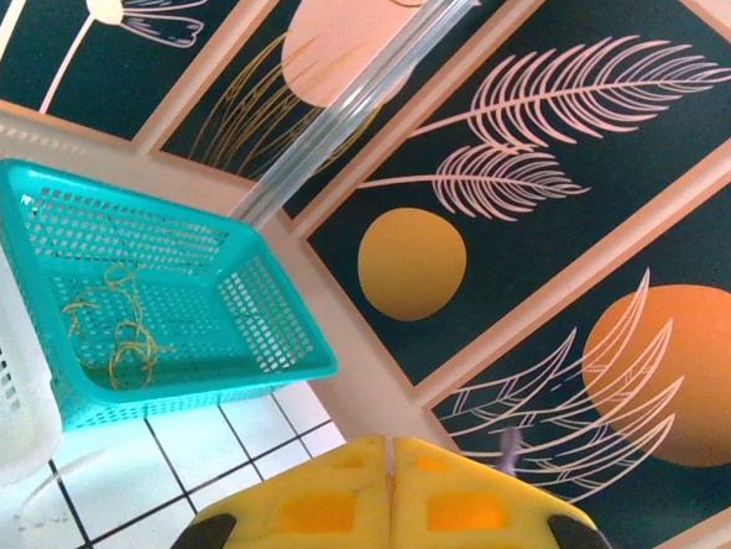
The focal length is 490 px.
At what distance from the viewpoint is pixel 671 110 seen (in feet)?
2.038

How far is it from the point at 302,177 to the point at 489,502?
79.9 cm

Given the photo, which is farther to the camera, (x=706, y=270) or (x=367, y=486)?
(x=706, y=270)

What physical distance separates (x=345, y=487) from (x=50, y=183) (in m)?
0.509

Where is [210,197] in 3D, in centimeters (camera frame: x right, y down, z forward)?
(-25.0, -12.5, 79.6)

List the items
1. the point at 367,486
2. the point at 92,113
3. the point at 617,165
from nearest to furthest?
the point at 367,486 < the point at 92,113 < the point at 617,165

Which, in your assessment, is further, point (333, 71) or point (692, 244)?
point (333, 71)

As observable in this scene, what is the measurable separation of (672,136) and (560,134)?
5.37 inches

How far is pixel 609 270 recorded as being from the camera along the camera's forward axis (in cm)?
64.7

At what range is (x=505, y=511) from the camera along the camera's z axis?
0.066m

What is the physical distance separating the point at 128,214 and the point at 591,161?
591 millimetres

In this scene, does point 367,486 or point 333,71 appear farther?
point 333,71

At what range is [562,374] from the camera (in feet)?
2.195

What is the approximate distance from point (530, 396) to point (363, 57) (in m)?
0.557

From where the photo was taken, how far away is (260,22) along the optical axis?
0.586 meters

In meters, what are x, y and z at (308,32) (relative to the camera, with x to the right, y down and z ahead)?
(-0.074, -0.315, 0.642)

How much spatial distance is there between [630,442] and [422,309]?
0.335 m

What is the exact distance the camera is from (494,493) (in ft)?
0.228

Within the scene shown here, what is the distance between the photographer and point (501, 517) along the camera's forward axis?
66 mm

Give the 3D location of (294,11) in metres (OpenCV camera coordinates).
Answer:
(-0.086, -0.321, 0.602)

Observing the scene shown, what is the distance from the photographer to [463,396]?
2.378ft

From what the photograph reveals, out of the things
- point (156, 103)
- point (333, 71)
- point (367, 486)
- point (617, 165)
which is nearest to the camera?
point (367, 486)

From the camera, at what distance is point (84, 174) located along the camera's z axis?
60.1 cm
